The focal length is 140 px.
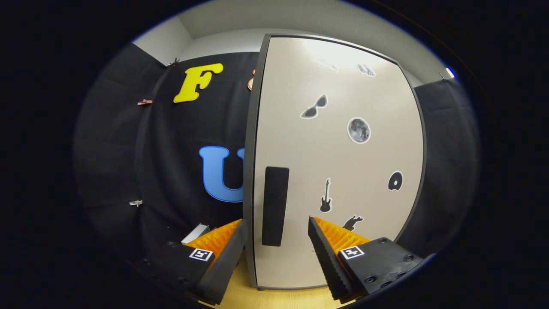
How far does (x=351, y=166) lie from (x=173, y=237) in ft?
3.606

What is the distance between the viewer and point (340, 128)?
0.193m

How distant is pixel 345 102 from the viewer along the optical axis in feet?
0.626

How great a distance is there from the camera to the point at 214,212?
64.2 cm

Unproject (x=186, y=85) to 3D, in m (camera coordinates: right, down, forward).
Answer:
(-0.561, -0.525, 0.599)

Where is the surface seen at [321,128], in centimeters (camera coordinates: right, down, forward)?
(6.3, -5.3, 19.6)

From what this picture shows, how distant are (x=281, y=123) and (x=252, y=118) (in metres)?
0.046

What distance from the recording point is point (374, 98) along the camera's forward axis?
0.185m

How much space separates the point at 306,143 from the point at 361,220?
183mm

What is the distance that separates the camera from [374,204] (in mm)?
192

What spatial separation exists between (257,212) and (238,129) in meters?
0.524

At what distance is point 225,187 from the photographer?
0.642 metres

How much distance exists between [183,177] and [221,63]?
0.810m

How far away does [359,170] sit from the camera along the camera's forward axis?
0.632 ft

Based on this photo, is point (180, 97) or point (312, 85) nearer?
point (312, 85)

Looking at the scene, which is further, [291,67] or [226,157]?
[226,157]

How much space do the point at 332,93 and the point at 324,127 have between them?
7.2 cm

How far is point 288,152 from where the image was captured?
0.201 m

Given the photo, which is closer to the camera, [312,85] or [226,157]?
[312,85]

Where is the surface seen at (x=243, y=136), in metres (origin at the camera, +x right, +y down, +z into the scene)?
(-0.163, -0.126, 0.638)

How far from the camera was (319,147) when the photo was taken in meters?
0.197
